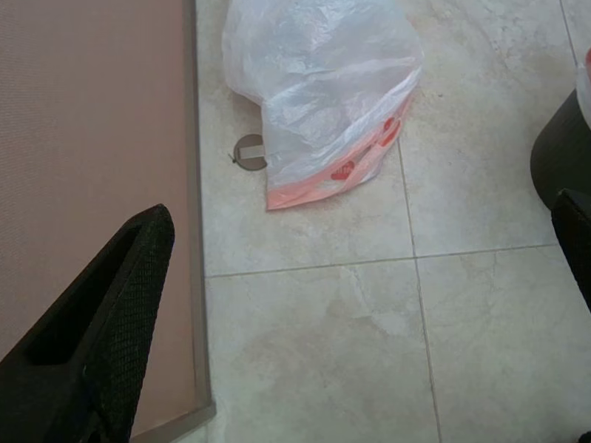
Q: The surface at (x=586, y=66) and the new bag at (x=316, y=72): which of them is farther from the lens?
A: The new bag at (x=316, y=72), it's more distant.
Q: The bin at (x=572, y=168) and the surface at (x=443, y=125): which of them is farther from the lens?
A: The surface at (x=443, y=125), it's more distant.
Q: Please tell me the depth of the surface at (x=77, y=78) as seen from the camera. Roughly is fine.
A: Approximately 47 cm.
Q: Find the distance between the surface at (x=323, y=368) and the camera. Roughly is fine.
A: Looks like 64 cm.
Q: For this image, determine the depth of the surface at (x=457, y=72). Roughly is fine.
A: I'd estimate 76 cm.
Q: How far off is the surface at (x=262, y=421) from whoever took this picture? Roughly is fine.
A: About 62 cm.
